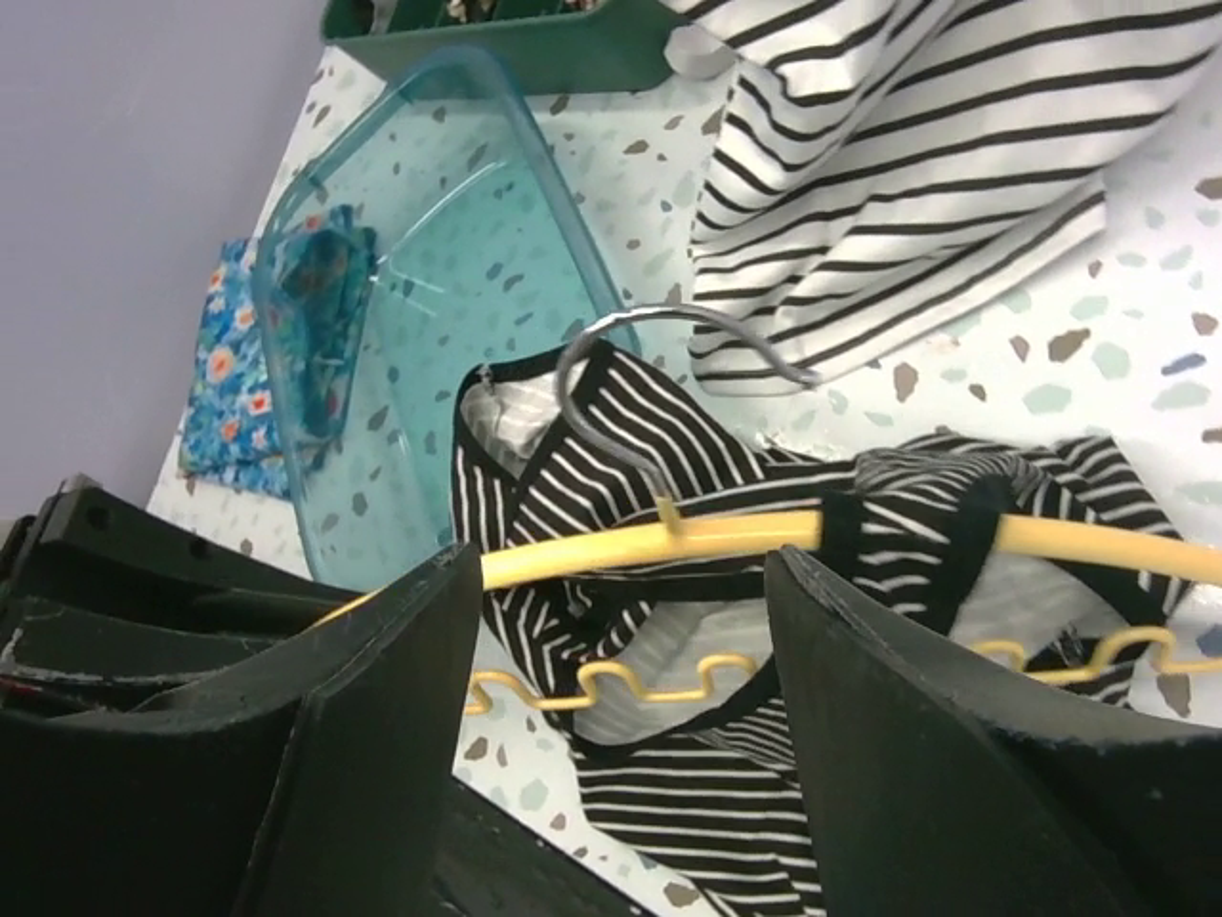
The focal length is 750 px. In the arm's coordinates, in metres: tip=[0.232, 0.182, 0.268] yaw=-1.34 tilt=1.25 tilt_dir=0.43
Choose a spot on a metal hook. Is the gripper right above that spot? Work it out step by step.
Metal hook: at (804, 377)
Going straight down, the gripper lands at: (898, 648)
Offset right in the picture ≈ -0.031 m
Offset up in the picture ≈ 0.145 m
Picture right, in the arm's axes = (cos(yaw), sin(yaw)) = (cos(-1.34), sin(-1.34)) = (0.229, -0.973)
Picture up, in the arm's axes = (-sin(yaw), cos(yaw)) = (0.973, 0.229)
Move = offset right * picture right + offset up * picture up = -0.031 * (0.229, -0.973) + 0.145 * (0.973, 0.229) = (0.134, 0.063) m
New position = tip + move = (0.232, 0.182) + (0.134, 0.063) = (0.366, 0.245) m
Distance to move = sqrt(0.134^2 + 0.063^2) = 0.148 m
Lined up (within 0.02 m)? 0.148 >= 0.02, so no
